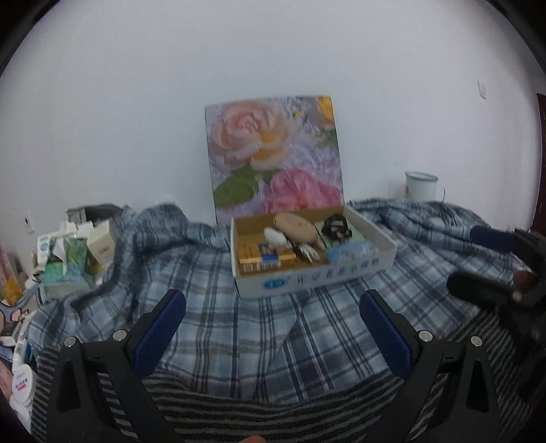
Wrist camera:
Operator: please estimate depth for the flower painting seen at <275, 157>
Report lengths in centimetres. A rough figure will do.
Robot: 44
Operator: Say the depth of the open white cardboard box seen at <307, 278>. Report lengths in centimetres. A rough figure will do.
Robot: 25
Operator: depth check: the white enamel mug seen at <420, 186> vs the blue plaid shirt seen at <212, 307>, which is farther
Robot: white enamel mug
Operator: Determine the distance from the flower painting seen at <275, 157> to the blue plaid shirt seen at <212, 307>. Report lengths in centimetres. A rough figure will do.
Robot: 33
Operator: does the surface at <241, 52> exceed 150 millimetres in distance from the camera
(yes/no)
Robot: Yes
